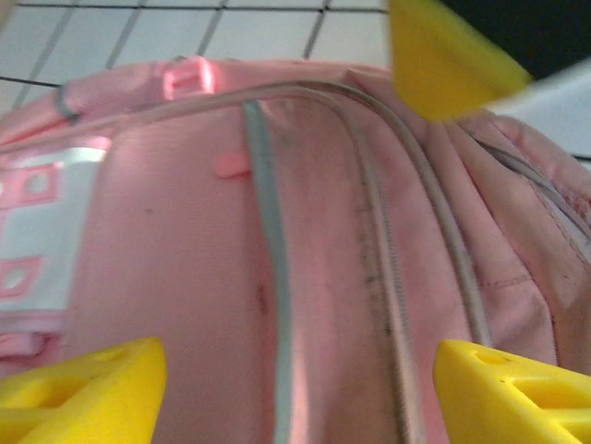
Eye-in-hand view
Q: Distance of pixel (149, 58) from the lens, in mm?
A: 336 millimetres
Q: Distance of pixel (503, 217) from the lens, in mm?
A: 147 millimetres
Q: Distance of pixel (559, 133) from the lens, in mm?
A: 209 millimetres
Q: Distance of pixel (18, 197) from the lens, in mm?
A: 214 millimetres
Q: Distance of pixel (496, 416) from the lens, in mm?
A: 70 millimetres
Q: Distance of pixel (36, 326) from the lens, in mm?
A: 176 millimetres
